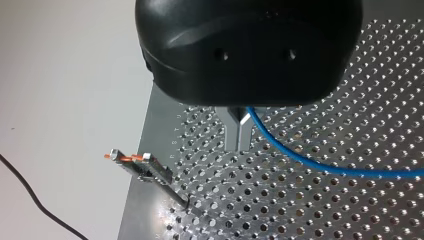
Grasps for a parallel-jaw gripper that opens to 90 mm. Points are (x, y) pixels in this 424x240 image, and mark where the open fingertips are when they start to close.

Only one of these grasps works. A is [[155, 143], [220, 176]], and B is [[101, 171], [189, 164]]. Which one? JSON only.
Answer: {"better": "B", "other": "slips"}

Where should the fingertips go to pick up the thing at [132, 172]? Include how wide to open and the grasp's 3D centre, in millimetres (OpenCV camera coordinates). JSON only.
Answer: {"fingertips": [[141, 187], [147, 149]], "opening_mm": 33, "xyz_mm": [-60, 33, 256]}

